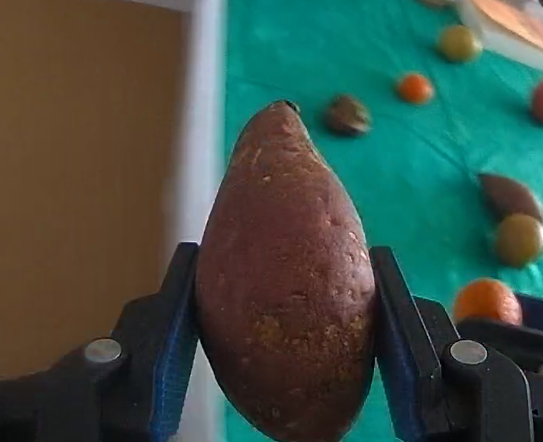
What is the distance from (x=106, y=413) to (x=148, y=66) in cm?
35.5

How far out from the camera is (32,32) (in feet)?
1.193

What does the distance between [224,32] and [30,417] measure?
44.1cm

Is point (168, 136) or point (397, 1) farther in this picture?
point (397, 1)

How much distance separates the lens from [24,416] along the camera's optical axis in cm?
7.8

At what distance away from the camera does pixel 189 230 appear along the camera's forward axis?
0.713ft

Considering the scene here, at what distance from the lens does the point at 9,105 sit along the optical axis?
319 mm

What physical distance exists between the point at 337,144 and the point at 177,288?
330 millimetres

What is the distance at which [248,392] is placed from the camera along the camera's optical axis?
10.2cm

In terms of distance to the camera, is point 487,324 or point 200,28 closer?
point 487,324

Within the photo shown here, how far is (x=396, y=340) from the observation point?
0.326 ft

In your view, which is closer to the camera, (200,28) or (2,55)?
(200,28)

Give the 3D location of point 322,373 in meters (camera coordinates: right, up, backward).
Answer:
(0.010, -0.033, -0.101)

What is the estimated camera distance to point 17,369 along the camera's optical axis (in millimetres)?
236

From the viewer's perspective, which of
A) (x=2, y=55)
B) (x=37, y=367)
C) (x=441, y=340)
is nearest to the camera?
(x=441, y=340)

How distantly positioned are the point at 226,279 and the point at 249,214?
0.017 metres

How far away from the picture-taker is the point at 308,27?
510mm

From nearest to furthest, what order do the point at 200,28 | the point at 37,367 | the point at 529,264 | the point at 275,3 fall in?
the point at 37,367 → the point at 200,28 → the point at 529,264 → the point at 275,3

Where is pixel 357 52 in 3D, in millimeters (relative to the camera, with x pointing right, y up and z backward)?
(96, 184, -514)

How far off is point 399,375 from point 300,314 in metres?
0.025

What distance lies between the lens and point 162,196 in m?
0.327

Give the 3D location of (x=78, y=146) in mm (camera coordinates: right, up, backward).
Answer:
(-136, 49, -324)

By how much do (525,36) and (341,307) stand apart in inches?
27.68
